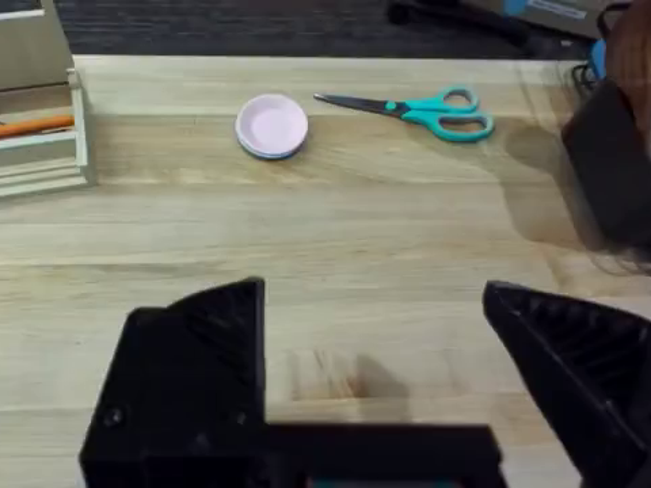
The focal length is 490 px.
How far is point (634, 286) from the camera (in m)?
0.518
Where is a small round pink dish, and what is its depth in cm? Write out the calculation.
Position in the image: (271, 126)
Opposite edges: (235, 126), (307, 126)
Size in pixels = 307 - 235 = 72 px
Physical size ≈ 8.1 cm
Depth = focal length · physical size / size in pixels = 490 · 8.1 / 72 = 55.1 cm
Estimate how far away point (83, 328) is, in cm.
47.2
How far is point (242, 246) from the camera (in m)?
0.514
